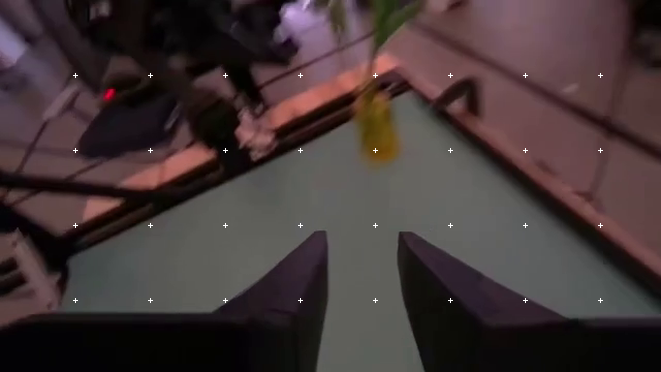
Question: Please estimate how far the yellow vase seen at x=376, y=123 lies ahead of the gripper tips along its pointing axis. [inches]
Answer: 16.8in

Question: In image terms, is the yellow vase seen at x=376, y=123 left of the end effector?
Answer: No

